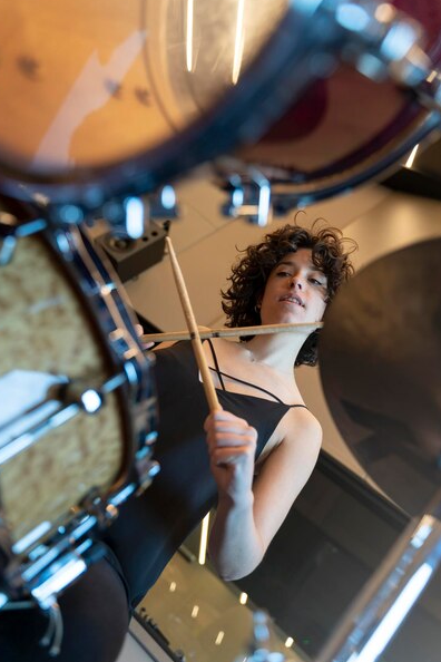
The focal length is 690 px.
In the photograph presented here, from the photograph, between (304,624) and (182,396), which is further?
(304,624)

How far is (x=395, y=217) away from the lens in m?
1.79

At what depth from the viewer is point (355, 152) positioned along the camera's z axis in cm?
48

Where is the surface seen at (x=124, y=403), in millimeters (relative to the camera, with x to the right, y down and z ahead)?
(-77, 58, 550)

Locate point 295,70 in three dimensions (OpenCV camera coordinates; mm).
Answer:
(38, -130, 347)

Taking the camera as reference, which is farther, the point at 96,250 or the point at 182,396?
the point at 182,396

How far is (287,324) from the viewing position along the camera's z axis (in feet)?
3.25

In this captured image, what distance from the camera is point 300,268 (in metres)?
1.11

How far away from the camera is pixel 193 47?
0.51 m

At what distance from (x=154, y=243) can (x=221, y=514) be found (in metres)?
0.92

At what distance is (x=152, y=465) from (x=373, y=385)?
20cm

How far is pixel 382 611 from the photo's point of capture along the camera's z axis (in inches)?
17.7

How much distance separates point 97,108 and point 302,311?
2.04ft

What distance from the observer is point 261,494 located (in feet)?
2.82

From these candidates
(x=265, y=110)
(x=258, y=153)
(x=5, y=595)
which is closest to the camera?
(x=265, y=110)

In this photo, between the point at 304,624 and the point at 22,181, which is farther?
the point at 304,624

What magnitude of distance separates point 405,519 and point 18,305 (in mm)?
931

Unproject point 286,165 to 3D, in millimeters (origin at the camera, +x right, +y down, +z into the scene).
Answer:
(45, -112, 470)

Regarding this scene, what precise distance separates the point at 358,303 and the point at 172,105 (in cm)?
21

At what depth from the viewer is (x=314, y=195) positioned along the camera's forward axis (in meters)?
0.49

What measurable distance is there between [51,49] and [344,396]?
0.34 m

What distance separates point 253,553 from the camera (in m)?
0.83

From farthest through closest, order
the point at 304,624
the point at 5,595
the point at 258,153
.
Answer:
the point at 304,624 → the point at 5,595 → the point at 258,153
